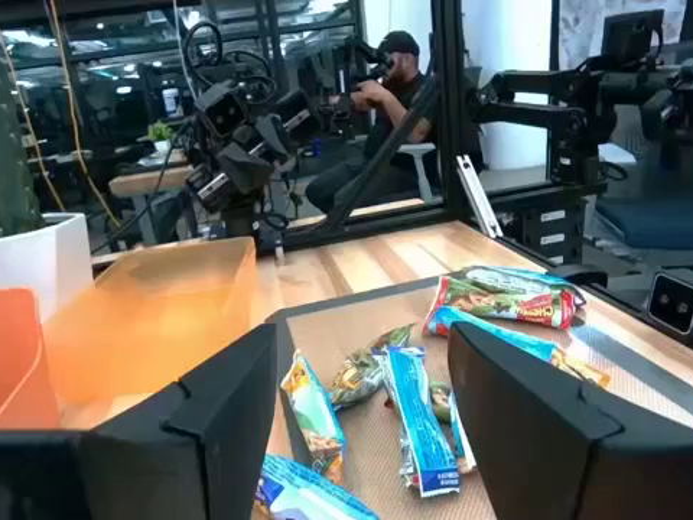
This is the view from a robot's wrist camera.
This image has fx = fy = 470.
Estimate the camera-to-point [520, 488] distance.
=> 7.7 centimetres.
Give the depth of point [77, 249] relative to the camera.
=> 55.5 centimetres.
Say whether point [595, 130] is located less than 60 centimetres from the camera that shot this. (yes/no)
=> No.
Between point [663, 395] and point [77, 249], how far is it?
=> 60.8 centimetres.
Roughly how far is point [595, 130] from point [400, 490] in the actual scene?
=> 72.5 centimetres.
